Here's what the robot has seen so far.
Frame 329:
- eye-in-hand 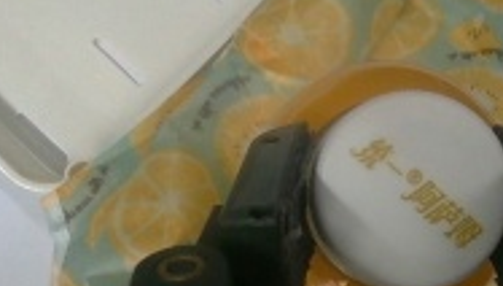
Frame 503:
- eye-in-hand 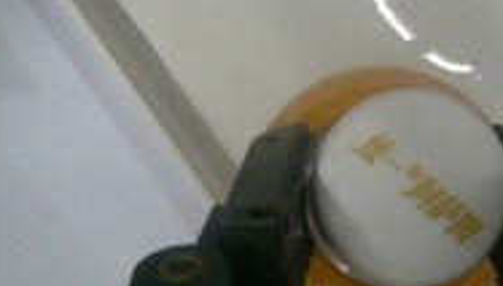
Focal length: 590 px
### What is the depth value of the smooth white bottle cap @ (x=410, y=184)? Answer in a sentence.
The estimated depth of the smooth white bottle cap @ (x=410, y=184) from the camera is 8.8 cm.

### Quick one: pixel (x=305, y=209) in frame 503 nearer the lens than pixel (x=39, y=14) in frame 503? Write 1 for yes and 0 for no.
1

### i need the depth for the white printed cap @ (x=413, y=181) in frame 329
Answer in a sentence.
The camera sees the white printed cap @ (x=413, y=181) in frame 329 at a depth of 8.8 cm.

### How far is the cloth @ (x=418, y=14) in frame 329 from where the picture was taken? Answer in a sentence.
The distance from the camera to the cloth @ (x=418, y=14) in frame 329 is 27.5 cm.

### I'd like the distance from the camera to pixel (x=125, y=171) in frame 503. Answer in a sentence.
The photo places pixel (x=125, y=171) in frame 503 at a depth of 28.0 cm.

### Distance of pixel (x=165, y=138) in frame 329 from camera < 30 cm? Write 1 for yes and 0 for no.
1

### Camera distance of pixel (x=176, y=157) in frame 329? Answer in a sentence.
The depth of pixel (x=176, y=157) in frame 329 is 23.9 cm.

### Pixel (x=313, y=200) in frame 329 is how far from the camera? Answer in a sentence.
From the lens, pixel (x=313, y=200) in frame 329 is about 9.4 cm away.

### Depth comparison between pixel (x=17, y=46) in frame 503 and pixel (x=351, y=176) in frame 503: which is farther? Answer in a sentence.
For pixel (x=17, y=46) in frame 503 versus pixel (x=351, y=176) in frame 503, the deeper object is pixel (x=17, y=46) in frame 503.

